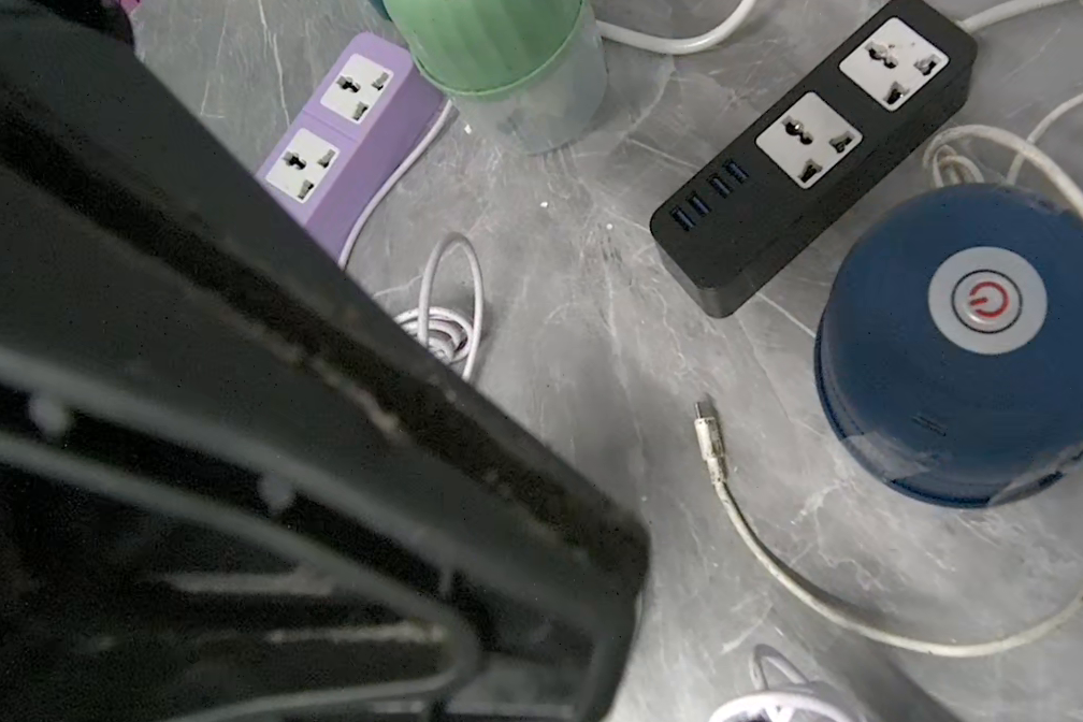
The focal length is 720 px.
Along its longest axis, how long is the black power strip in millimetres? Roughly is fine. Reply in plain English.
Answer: Along its longest axis, the black power strip measures 161 mm.
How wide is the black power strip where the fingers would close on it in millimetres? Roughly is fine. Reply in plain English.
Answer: For the black power strip, the width is 55 mm.
